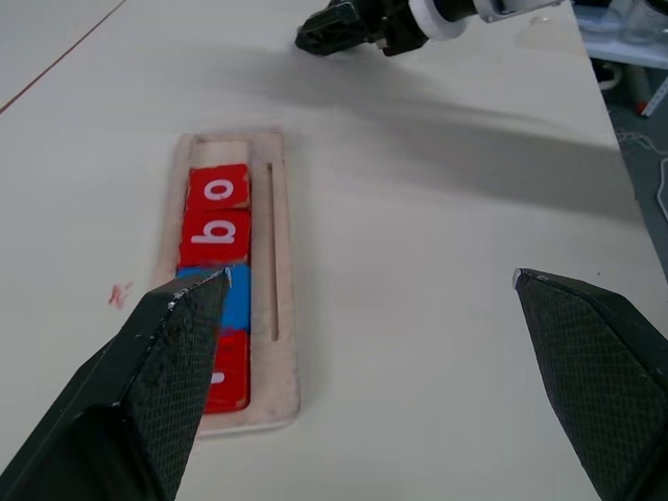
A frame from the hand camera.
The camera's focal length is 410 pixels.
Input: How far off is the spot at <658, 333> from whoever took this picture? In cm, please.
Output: Somewhere near 6.6 cm.
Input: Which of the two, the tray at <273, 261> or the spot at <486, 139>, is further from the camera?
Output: The spot at <486, 139> lies farther out.
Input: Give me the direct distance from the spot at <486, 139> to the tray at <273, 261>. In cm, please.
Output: Looks like 15.3 cm.
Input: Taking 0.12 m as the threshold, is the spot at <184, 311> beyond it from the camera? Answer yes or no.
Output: No
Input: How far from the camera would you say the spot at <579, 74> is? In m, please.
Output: I'd estimate 0.302 m.
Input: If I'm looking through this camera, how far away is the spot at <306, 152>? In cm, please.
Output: Approximately 22.9 cm.
